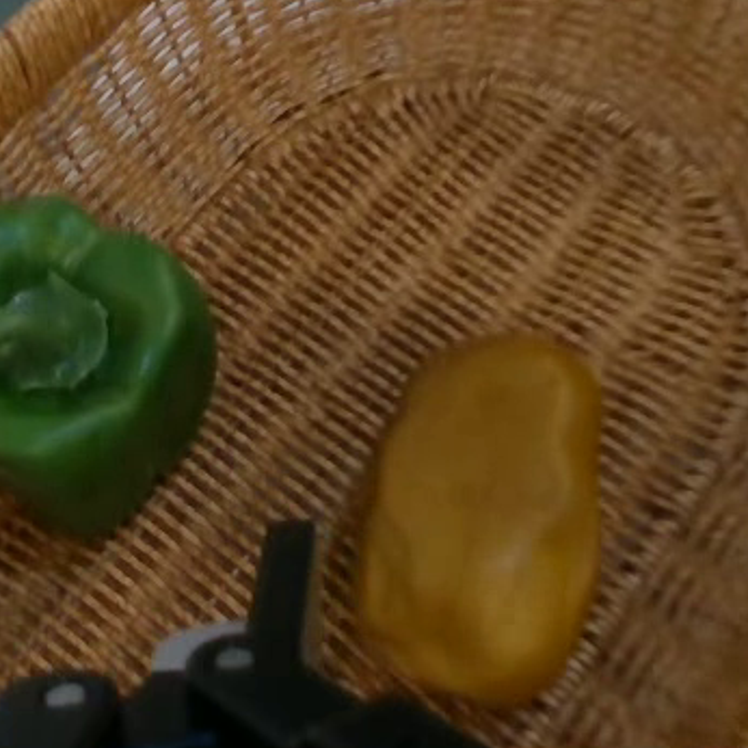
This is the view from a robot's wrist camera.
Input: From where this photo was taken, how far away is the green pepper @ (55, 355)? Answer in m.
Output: ~0.309 m
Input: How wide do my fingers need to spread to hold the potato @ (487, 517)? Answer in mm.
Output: ~54 mm
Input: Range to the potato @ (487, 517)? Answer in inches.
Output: ~11.7 in
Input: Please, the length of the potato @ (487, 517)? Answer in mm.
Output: ~88 mm
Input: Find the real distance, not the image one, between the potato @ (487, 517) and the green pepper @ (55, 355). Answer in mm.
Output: ~108 mm
